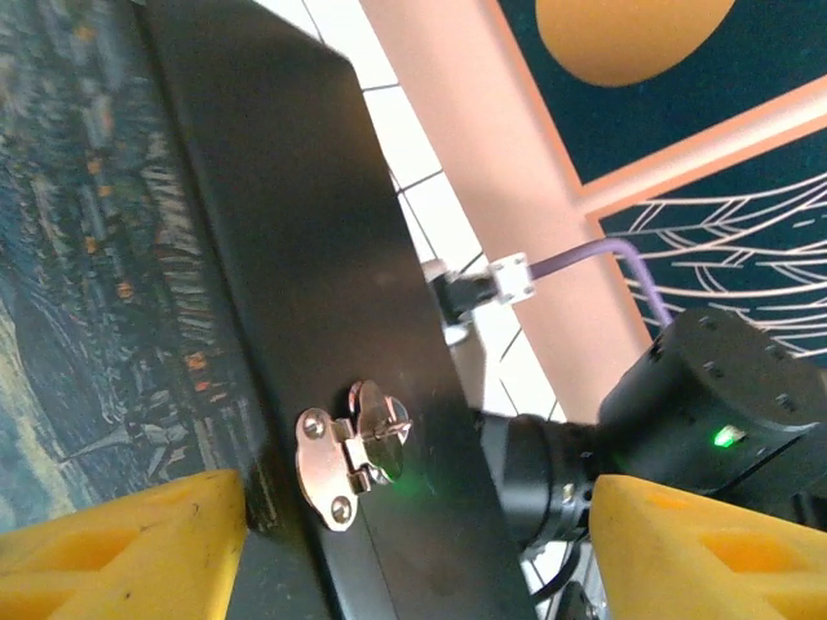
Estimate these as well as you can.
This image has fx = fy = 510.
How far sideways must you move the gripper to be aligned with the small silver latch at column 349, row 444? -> left by 1.4 cm
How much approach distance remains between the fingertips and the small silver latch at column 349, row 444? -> about 1.4 cm
